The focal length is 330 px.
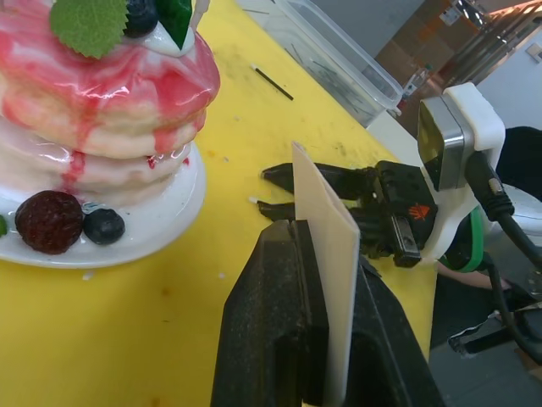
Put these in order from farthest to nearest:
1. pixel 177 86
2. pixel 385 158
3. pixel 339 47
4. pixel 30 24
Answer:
1. pixel 339 47
2. pixel 385 158
3. pixel 177 86
4. pixel 30 24

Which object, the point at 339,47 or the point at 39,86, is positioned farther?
the point at 339,47

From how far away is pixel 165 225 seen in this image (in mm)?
143

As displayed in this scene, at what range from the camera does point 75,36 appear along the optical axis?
87 mm

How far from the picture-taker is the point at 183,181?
0.162 meters

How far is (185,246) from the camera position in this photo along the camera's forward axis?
0.508 ft

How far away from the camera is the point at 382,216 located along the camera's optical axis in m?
0.200

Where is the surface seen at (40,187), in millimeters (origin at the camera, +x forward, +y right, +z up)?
(112, -78, 5)

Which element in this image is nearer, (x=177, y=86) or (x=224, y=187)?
(x=177, y=86)

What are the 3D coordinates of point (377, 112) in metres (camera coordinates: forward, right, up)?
(0.421, 0.133, 0.116)

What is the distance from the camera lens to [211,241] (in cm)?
16.6

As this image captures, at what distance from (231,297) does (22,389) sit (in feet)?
0.243

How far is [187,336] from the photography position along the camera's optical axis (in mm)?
129

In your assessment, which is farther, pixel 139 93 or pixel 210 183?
pixel 210 183

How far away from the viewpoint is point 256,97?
0.948 ft

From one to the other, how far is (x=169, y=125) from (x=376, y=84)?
445 millimetres

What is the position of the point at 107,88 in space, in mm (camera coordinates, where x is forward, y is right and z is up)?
(95, -47, 33)

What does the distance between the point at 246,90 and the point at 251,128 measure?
5.4 centimetres

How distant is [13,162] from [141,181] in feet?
0.133

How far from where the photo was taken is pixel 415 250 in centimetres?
17.6

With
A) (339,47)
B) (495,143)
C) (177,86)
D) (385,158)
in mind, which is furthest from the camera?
(339,47)

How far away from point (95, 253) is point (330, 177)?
155mm
